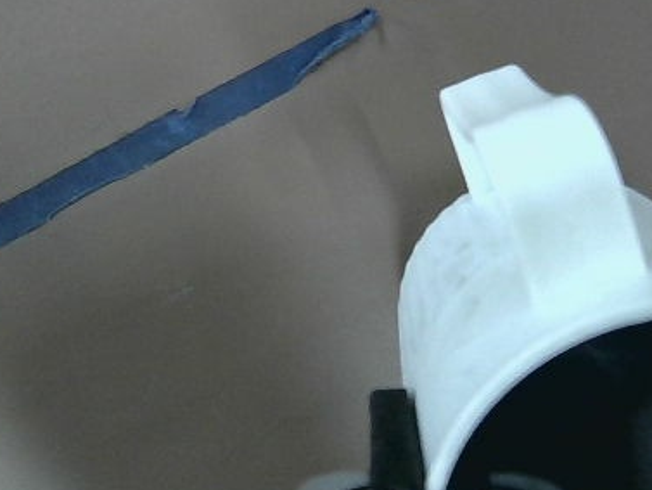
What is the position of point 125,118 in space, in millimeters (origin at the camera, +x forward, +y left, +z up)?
(223, 55, 35)

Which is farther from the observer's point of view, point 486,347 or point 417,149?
point 417,149

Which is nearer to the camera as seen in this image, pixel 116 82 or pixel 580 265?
pixel 580 265

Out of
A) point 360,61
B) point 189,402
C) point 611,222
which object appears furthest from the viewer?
point 189,402

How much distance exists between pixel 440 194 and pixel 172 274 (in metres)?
0.080

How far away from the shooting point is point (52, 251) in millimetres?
231

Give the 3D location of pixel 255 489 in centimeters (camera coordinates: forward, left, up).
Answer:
(25.0, 2.1, -7.3)

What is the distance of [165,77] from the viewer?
0.723 ft

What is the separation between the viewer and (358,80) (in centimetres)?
22.1

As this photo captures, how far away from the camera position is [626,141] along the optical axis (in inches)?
8.91

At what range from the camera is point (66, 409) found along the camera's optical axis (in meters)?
0.243

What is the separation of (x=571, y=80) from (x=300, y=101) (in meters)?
0.076

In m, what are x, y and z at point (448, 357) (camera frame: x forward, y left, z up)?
(0.148, -0.022, -0.020)

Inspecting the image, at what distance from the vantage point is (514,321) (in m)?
0.141

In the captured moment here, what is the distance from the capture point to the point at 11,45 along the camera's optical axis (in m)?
0.218

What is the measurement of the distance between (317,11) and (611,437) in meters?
0.136

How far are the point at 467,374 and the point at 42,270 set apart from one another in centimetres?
14.2

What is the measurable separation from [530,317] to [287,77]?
11.1 cm

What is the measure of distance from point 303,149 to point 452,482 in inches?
4.54

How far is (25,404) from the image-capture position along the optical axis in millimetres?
242

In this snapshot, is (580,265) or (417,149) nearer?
(580,265)

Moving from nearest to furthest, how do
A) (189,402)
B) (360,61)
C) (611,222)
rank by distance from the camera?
(611,222)
(360,61)
(189,402)

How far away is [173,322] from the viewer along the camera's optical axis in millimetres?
237
